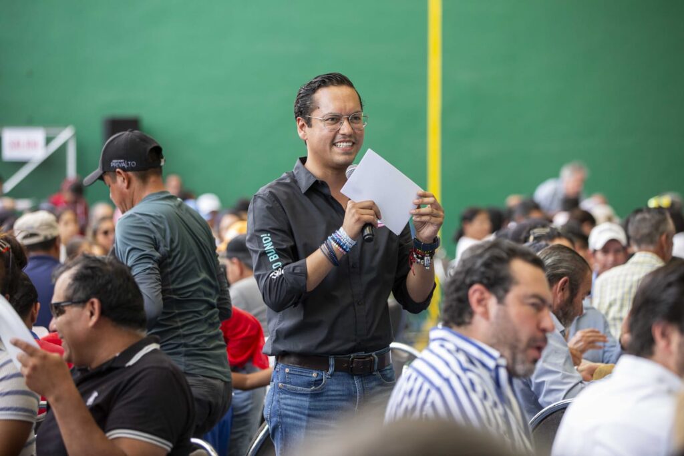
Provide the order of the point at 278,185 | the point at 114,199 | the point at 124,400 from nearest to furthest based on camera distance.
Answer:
the point at 124,400 → the point at 278,185 → the point at 114,199

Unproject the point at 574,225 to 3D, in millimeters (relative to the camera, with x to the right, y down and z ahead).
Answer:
(1579, -18, 11672)

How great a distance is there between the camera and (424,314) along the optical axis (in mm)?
21453

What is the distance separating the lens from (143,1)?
24.9 m

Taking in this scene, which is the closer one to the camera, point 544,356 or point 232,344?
point 544,356

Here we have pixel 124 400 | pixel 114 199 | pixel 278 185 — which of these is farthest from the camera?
pixel 114 199

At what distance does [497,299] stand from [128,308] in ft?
3.74

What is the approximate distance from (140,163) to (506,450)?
4.65m

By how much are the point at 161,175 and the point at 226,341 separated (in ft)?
5.49

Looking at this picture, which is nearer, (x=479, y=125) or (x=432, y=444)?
(x=432, y=444)

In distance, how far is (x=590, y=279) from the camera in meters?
6.95

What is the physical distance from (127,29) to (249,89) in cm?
197

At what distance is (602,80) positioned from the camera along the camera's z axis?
2537 centimetres

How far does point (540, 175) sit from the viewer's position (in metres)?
25.3

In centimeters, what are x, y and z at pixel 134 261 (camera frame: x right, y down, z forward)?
(-73, 12, 605)

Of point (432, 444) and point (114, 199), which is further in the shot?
point (114, 199)

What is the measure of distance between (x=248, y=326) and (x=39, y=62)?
17236mm

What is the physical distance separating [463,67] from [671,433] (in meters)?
22.2

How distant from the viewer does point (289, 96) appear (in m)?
25.2

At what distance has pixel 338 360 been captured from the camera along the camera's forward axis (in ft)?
17.1

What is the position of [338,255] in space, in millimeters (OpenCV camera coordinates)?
(-9, 80, 5016)

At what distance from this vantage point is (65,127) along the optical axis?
2502 centimetres

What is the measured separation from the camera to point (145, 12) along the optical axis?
24.9 meters
